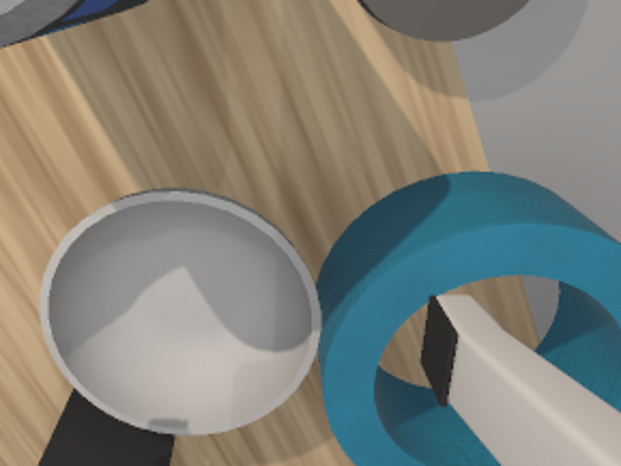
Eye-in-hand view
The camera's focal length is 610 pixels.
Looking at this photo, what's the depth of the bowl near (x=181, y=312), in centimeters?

Roughly 23.1 cm.

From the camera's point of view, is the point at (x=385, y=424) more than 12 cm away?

Yep.

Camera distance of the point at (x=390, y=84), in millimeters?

Roughly 208 mm.

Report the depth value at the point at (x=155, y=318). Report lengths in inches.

Roughly 9.1 in.

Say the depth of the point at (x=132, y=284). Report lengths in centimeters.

Roughly 22.5 cm.

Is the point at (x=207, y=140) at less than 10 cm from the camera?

Nope.

